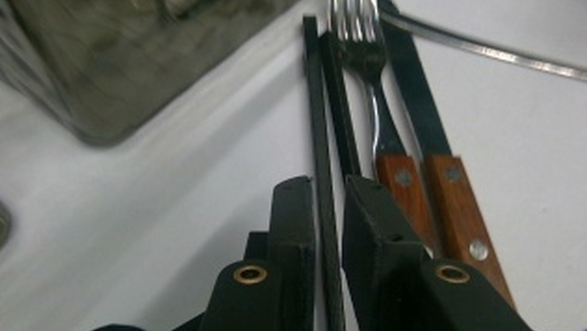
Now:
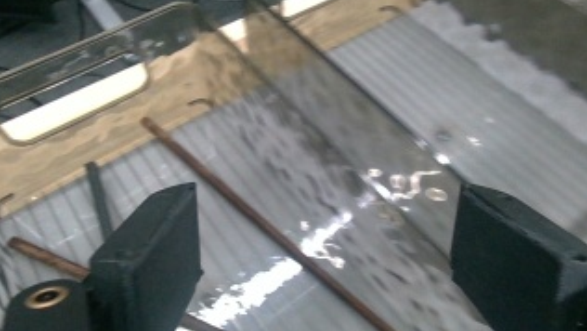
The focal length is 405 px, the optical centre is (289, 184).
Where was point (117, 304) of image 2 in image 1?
on the gripper
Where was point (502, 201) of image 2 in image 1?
on the gripper
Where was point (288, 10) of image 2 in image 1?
out of view
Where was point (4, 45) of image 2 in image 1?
out of view
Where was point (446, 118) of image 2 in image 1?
out of view
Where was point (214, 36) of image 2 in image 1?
out of view
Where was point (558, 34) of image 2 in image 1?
out of view
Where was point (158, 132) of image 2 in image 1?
out of view
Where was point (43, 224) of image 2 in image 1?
out of view
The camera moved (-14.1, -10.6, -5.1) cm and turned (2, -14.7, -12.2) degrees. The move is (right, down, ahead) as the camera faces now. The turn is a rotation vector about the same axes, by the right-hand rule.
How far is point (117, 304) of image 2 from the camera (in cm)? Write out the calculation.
In image 1: it moves with the camera, so can't triangulate
Depth by eye ≈ 6.7 cm
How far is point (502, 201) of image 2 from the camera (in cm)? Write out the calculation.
In image 1: it moves with the camera, so can't triangulate
Depth by eye ≈ 8.8 cm
